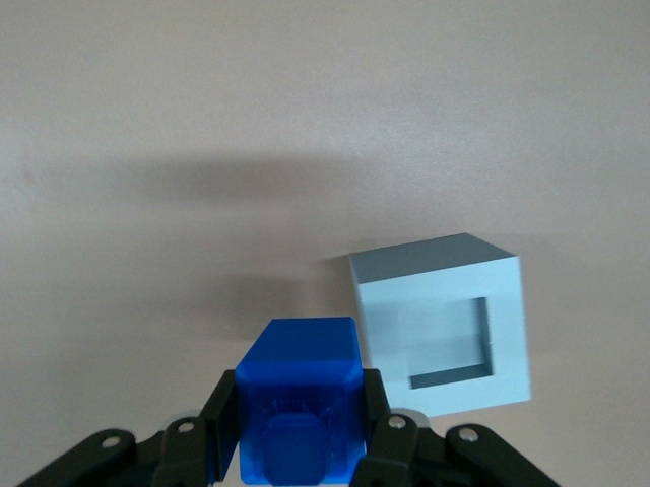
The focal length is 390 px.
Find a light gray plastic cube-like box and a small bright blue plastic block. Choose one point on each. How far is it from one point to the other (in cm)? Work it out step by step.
Light gray plastic cube-like box: pixel (441, 299), depth ≈ 22.1 cm
Small bright blue plastic block: pixel (299, 377), depth ≈ 14.0 cm
Offset across the image ≈ 7.6 cm
Depth offset = 22.1 - 14.0 = 8.1 cm
Distance = sqrt(offset across the image^2 + depth offset^2) = sqrt(7.6^2 + 8.1^2) = 11.1 cm
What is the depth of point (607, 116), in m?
0.278
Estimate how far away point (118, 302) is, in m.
0.298
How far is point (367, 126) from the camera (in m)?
0.278
